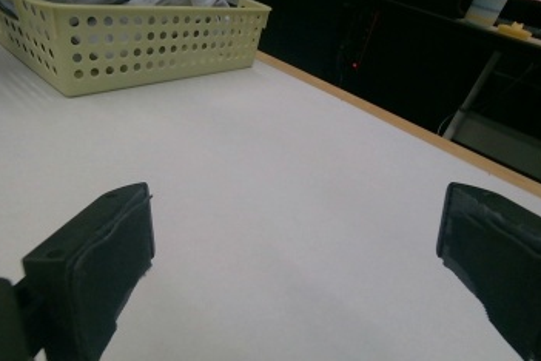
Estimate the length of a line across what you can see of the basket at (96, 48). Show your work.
Actual span ≈ 29.9 cm
Opposite edges: (0, 43), (258, 43)
Apparent span = 258 - 0 = 258 px
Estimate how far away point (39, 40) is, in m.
0.299
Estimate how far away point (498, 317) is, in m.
0.074
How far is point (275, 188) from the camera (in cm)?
26.9
